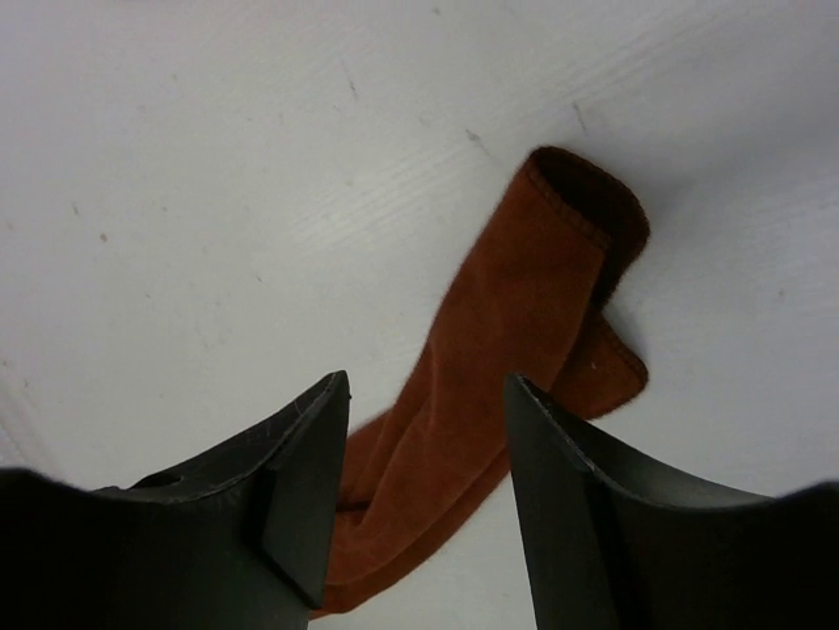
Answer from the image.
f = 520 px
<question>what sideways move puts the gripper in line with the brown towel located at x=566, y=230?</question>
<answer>Approximately 5 cm right.</answer>
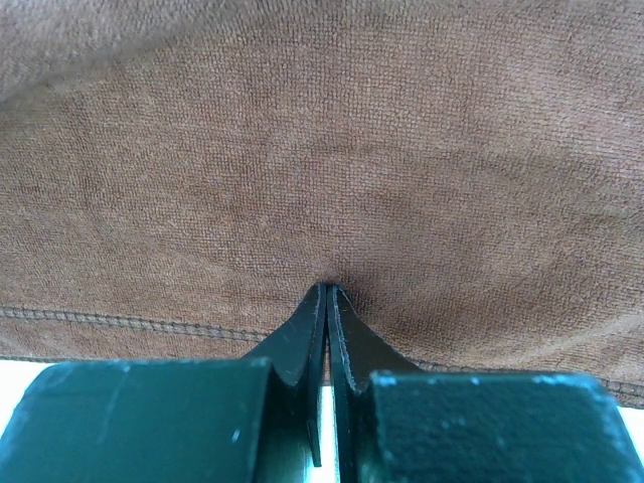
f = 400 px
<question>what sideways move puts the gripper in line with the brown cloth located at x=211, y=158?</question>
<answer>Approximately 4 cm left.</answer>
